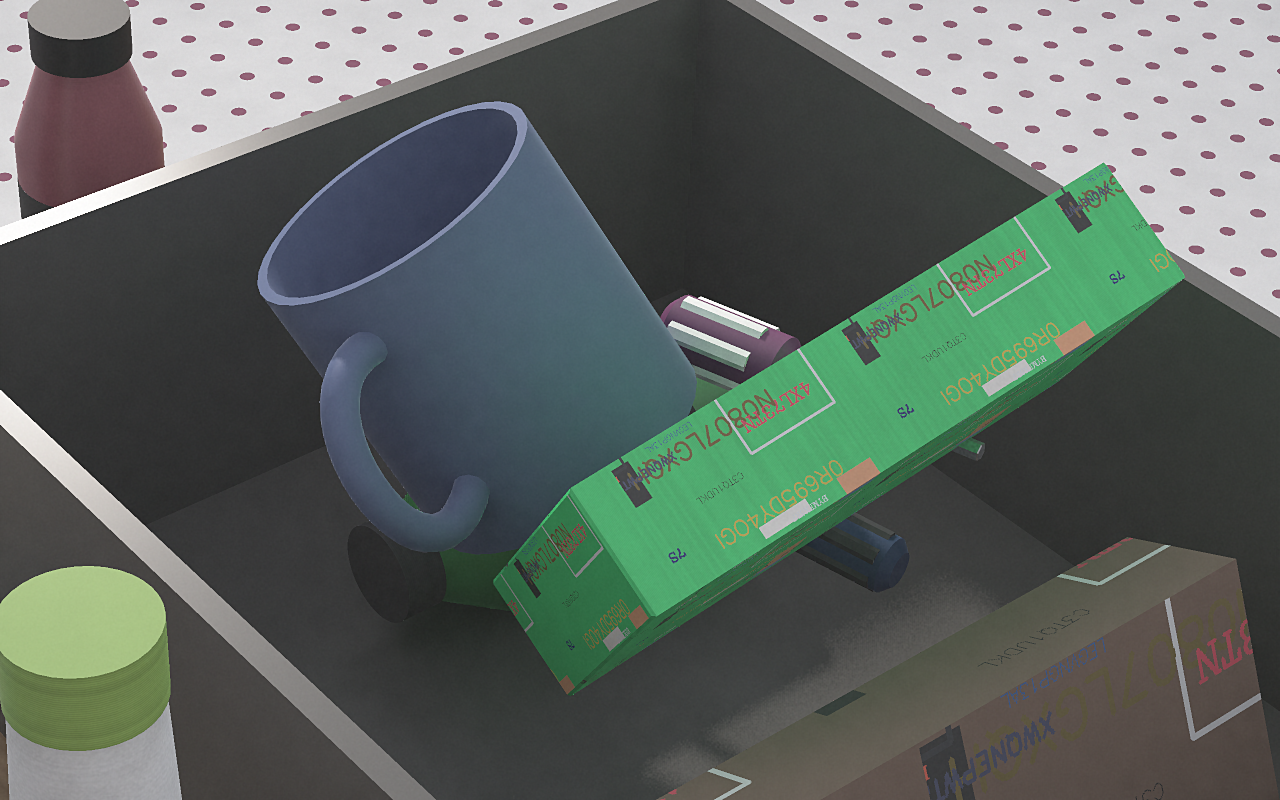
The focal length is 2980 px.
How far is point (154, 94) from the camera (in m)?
2.706
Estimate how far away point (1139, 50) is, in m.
2.847
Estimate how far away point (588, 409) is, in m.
0.774
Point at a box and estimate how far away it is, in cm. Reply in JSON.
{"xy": [831, 428], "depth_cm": 70.8}
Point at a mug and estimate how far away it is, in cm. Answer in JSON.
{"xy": [470, 332], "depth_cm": 75.6}
